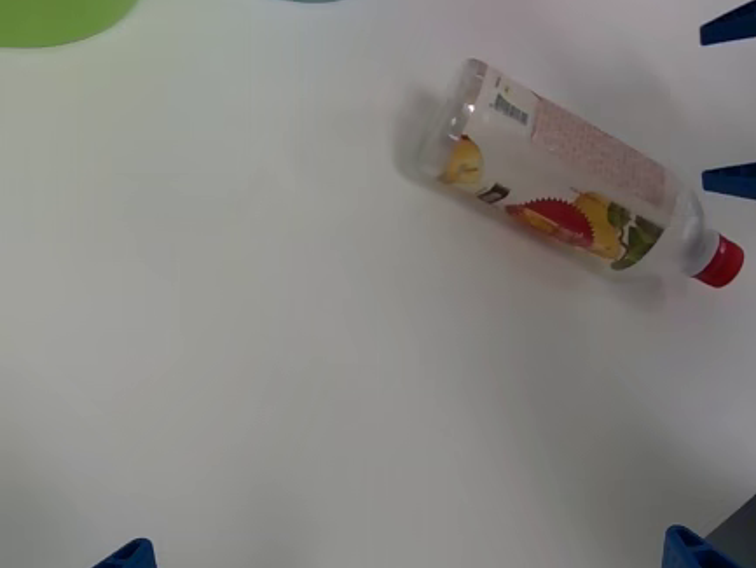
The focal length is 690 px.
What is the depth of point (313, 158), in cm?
38.6
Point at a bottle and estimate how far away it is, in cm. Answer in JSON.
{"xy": [549, 170], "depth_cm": 37.6}
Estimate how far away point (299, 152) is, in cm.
38.5
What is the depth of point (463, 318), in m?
0.39
